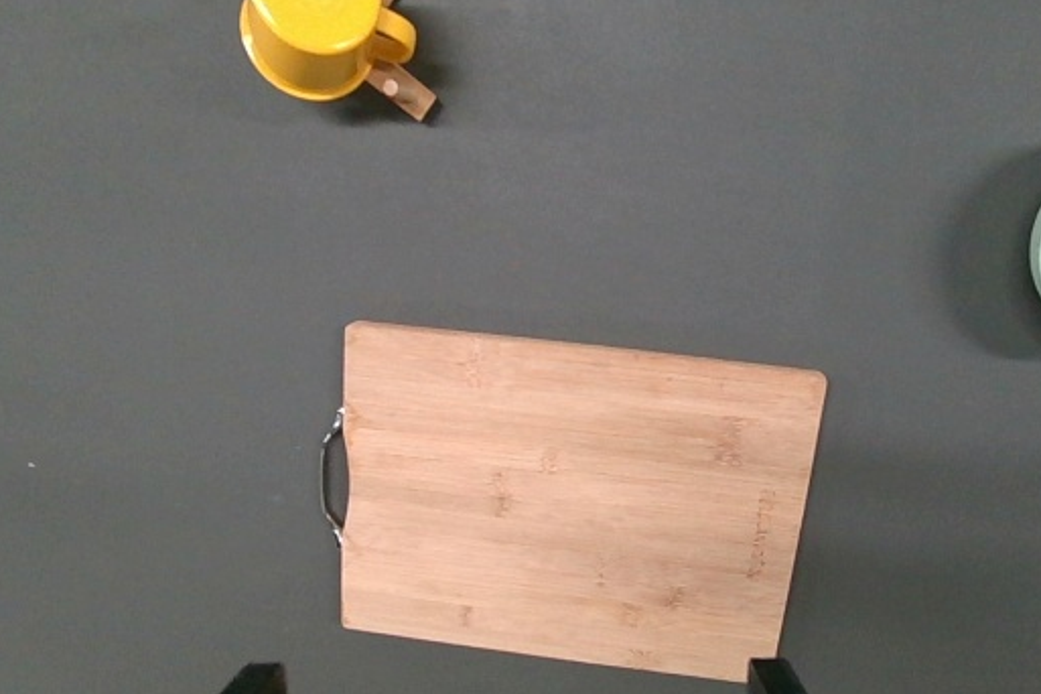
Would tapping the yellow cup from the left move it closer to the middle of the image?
yes

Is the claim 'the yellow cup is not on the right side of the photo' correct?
yes

